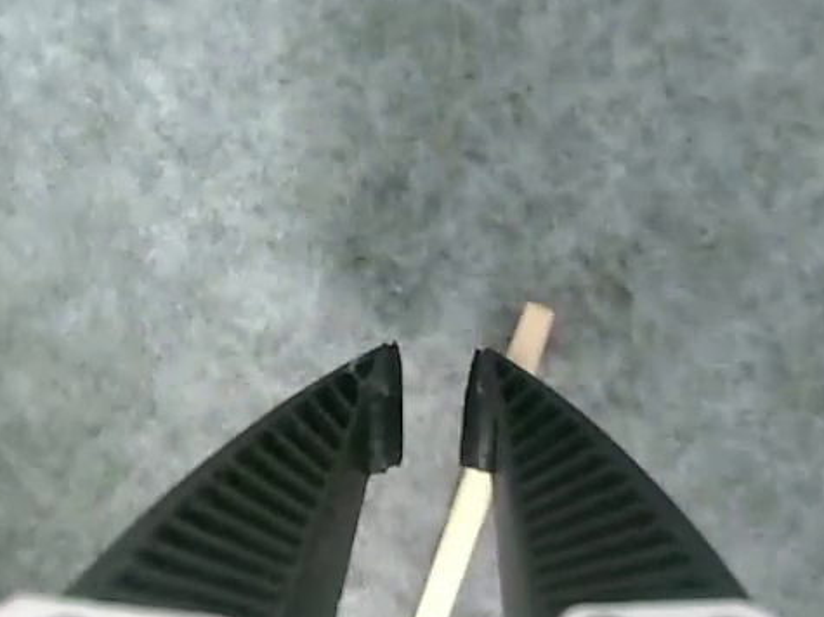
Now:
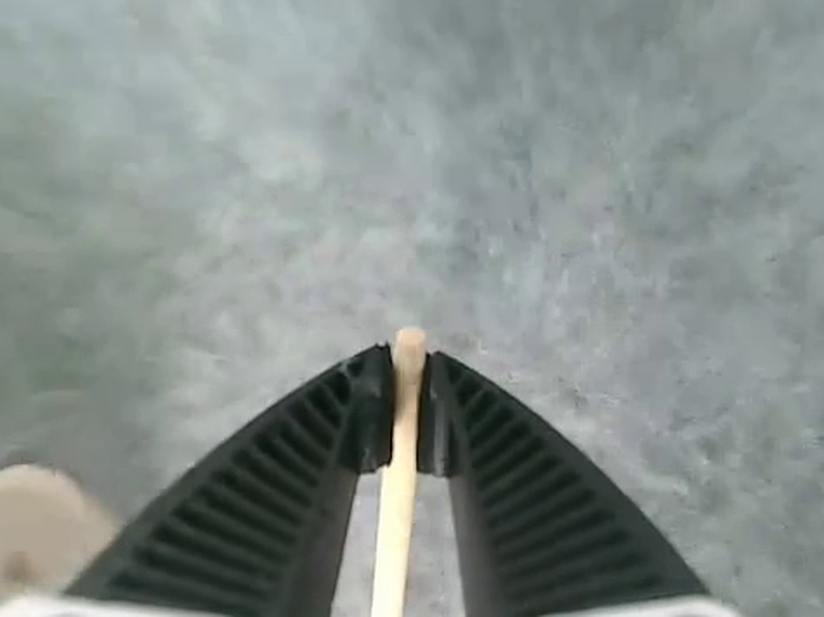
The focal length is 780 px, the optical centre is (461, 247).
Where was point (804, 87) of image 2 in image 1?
out of view
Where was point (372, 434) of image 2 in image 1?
on the gripper
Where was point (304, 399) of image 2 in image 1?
on the gripper
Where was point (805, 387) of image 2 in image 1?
out of view
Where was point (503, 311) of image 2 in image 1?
hidden
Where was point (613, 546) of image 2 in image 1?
on the gripper
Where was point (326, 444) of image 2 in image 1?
on the gripper
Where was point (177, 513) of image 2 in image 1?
on the gripper
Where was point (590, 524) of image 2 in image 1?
on the gripper
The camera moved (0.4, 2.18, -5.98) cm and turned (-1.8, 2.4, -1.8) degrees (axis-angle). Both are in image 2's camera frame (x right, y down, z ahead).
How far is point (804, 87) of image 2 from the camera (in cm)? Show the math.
In image 1: out of view, so can't triangulate
Depth by eye ≈ 17.4 cm
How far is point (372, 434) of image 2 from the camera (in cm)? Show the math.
In image 1: it moves with the camera, so can't triangulate
Depth by eye ≈ 11.4 cm
